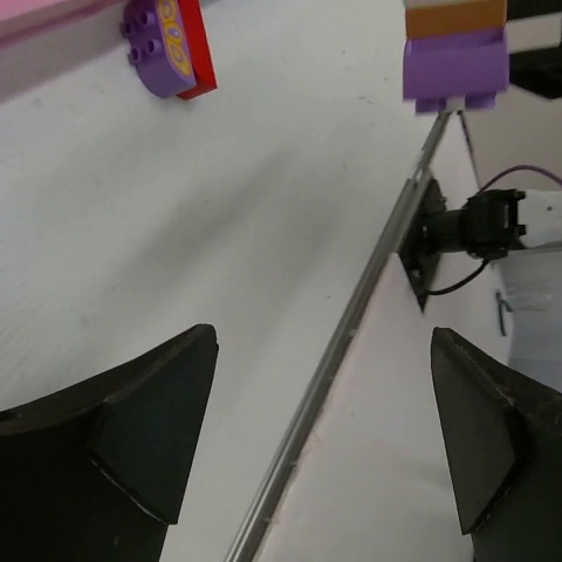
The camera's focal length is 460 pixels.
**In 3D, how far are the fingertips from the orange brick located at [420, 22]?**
Roughly 107 mm.

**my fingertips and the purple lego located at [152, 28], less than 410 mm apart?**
yep

